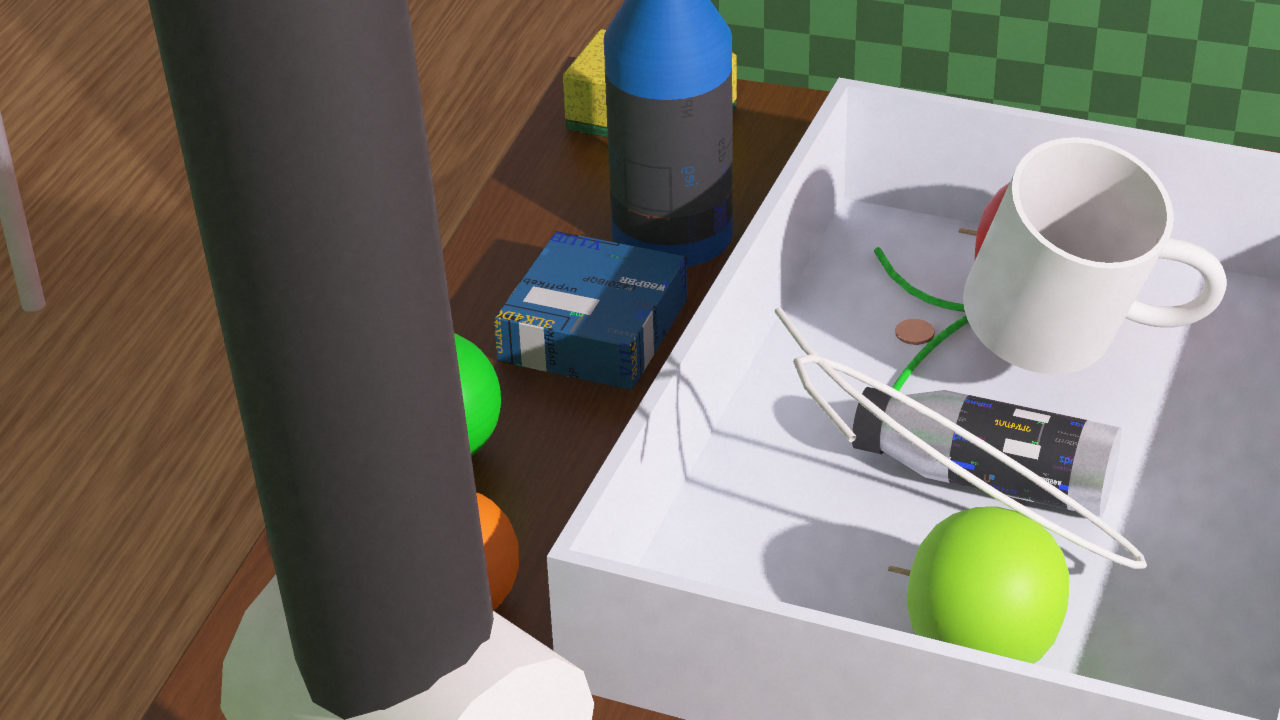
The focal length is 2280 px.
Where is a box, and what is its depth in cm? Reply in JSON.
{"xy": [592, 310], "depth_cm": 114.4}
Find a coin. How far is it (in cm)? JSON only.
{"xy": [914, 331], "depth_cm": 116.2}
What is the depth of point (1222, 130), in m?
1.572
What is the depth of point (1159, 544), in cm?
103.4
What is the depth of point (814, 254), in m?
1.221
